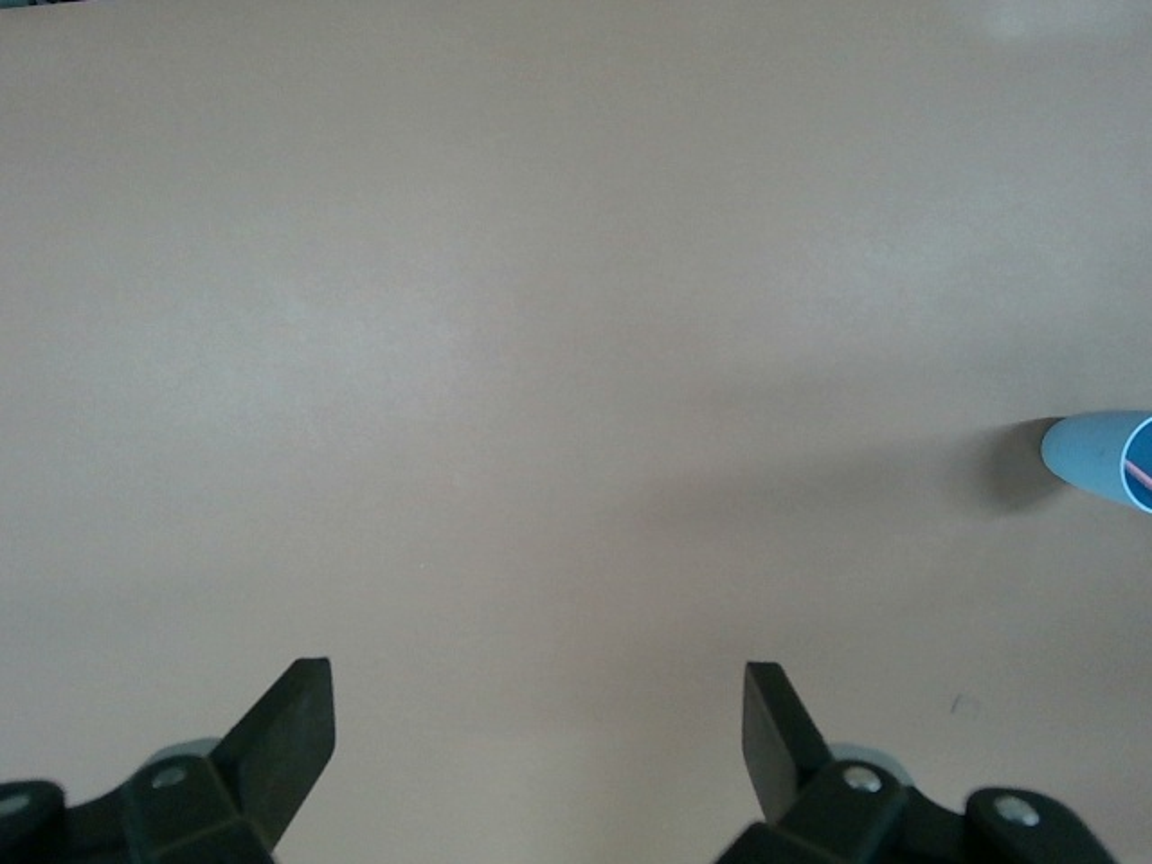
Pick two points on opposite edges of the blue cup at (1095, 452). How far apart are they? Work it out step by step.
True span ≈ 6.6 cm
Edge pixels: (1095, 413), (1095, 494)
Span in the image = 494 − 413 = 81 px
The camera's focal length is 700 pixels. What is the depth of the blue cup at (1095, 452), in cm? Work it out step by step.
Distance from the camera = focal length × true span ÷ span in the image = 700 × 6.6 ÷ 81 = 57.0 cm
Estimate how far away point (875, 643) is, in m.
0.63
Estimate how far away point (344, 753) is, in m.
0.62
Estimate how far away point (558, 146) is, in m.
0.57
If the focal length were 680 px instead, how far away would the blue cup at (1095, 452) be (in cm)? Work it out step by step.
Distance from the camera = focal length × true span ÷ span in the image = 680 × 6.6 ÷ 81 = 55.4 cm
